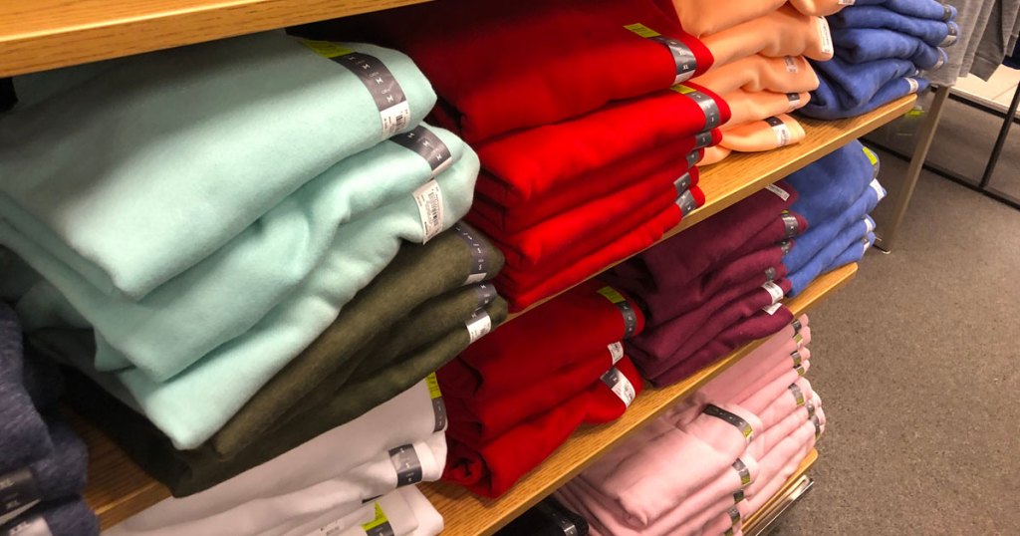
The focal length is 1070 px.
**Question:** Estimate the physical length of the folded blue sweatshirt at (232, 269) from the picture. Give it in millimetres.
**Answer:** ~334 millimetres

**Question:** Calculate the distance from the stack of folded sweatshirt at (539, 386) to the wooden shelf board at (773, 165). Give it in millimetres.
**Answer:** ~379 millimetres

